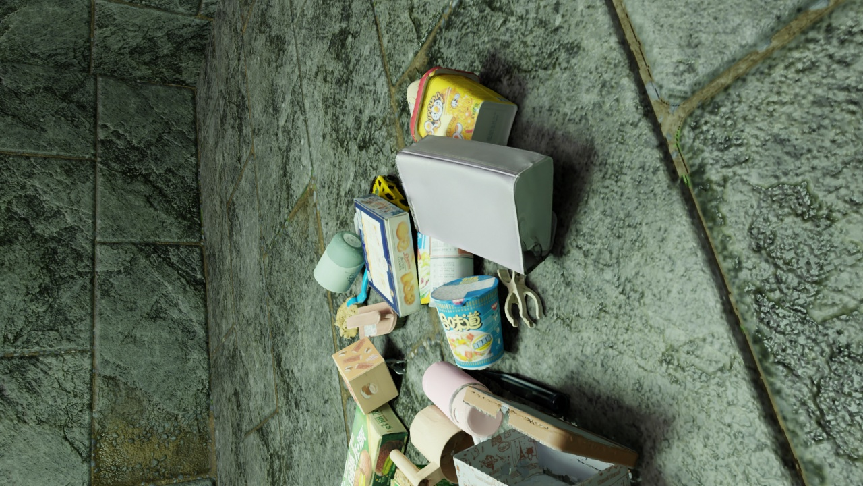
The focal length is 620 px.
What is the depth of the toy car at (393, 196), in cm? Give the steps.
Edges: (371, 187), (409, 209)
Physical span across the line of sight ≈ 8.4 cm
Span in the image = √((409 − 371)² + (209 − 187)²) = 44 px
Distance = focal length × physical span ÷ span in the image = 620 × 8.4 ÷ 44 = 118.4 cm
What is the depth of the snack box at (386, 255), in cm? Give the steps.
Edges: (378, 196), (397, 314)
Physical span across the line of sight ≈ 21.5 cm
Span in the image = √((397 − 378)² + (314 − 196)²) = 120 px
Distance = focal length × physical span ÷ span in the image = 620 × 21.5 ÷ 120 = 111.1 cm
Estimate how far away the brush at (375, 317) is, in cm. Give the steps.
Edges: (347, 327), (397, 314)
Physical span across the line of sight ≈ 9.8 cm
Span in the image = √((397 − 347)² + (327 − 314)²) = 52 px
Distance = focal length × physical span ÷ span in the image = 620 × 9.8 ÷ 52 = 116.8 cm
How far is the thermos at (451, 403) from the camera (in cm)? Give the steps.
Edges: (425, 370), (499, 428)
Physical span across the line of sight ≈ 13.3 cm
Span in the image = √((499 − 425)² + (428 − 370)²) = 94 px
Distance = focal length × physical span ÷ span in the image = 620 × 13.3 ÷ 94 = 87.7 cm
